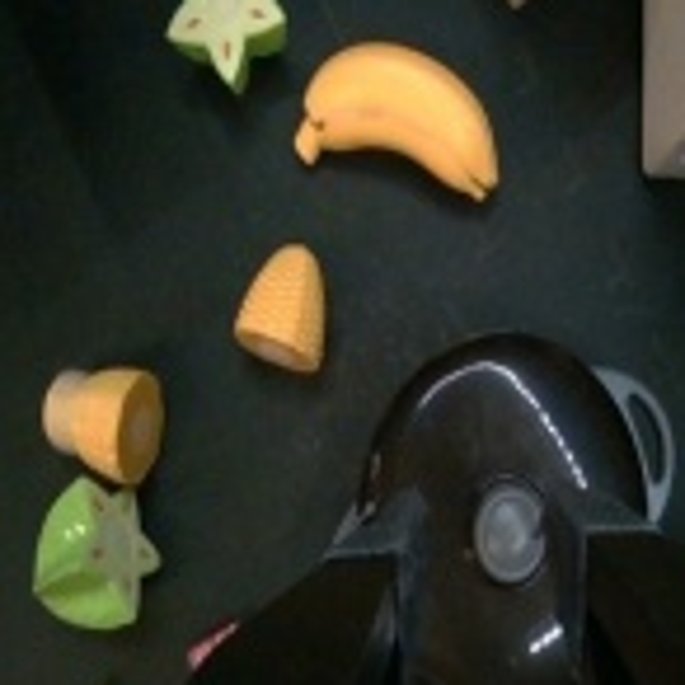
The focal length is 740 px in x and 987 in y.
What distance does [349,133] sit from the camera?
340 mm

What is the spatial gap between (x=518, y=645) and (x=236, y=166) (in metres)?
0.209

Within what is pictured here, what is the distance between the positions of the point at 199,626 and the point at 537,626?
0.539 feet

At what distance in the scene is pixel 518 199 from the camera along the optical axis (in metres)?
0.345

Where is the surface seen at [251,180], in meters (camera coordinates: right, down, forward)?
(-0.042, -0.056, 0.362)

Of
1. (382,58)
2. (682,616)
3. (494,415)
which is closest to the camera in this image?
(682,616)

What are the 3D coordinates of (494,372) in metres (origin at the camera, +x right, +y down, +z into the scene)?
(0.060, 0.009, 0.284)

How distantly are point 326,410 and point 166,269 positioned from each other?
0.090 m

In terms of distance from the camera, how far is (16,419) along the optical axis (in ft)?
1.213

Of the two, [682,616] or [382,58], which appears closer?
[682,616]

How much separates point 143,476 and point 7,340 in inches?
3.33

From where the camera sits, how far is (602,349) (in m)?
0.335

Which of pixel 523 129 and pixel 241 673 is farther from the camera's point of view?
pixel 523 129

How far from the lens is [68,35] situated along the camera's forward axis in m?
0.378

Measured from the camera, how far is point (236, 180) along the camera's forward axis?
0.363m

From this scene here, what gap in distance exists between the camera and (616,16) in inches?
13.59

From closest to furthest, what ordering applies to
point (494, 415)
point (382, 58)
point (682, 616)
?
1. point (682, 616)
2. point (494, 415)
3. point (382, 58)

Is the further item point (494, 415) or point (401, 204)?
point (401, 204)

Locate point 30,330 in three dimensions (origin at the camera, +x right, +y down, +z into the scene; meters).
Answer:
(-0.146, -0.003, 0.372)

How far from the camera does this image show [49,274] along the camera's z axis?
37.2 centimetres

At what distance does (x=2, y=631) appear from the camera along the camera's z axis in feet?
1.192

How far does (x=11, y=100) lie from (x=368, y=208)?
0.173 metres

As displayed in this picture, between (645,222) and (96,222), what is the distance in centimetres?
25.9
